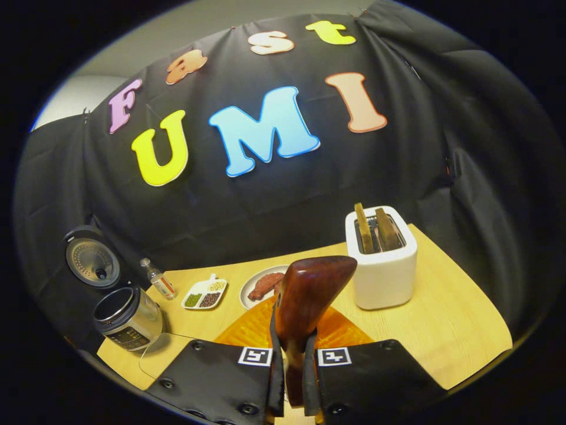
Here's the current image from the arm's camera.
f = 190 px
Which one is closer to the lens, point (322, 270) or point (171, 327), in this image?
Pretty sure it's point (322, 270).
quick q: point (194, 182) under 100 centimetres from the cam? Reply YES or NO.
YES.
Compare the depth of point (381, 330) and point (451, 253); which is closer to the camera?
Closer: point (381, 330)
Depth reading at point (172, 290)? I need it in cm. No need to be exact.
It's 57 centimetres away.
is the camera less than 18 centimetres away from point (165, 333)
Reply YES or NO.
NO.
